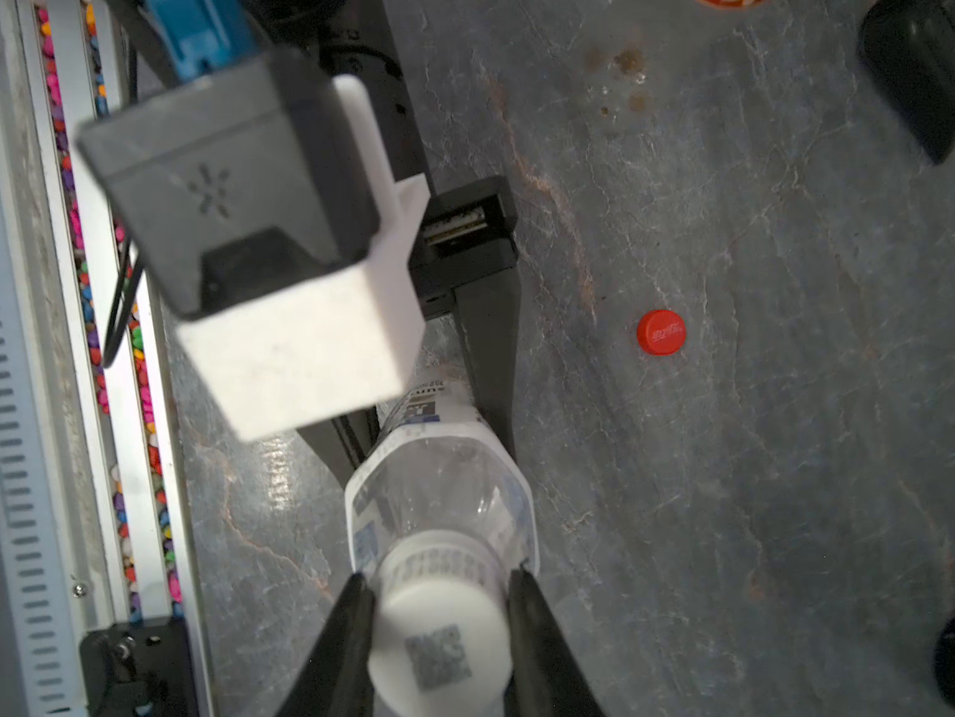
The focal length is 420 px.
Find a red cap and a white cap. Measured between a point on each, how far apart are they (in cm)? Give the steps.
Red cap: at (661, 332), depth ≈ 28.3 cm
White cap: at (437, 652), depth ≈ 8.2 cm
Offset across the image ≈ 16.9 cm
Depth offset = 28.3 - 8.2 = 20.1 cm
Distance = sqrt(offset across the image^2 + depth offset^2) = sqrt(16.9^2 + 20.1^2) = 26.3 cm
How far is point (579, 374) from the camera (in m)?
0.295
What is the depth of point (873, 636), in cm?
31.0
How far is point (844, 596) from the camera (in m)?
0.307
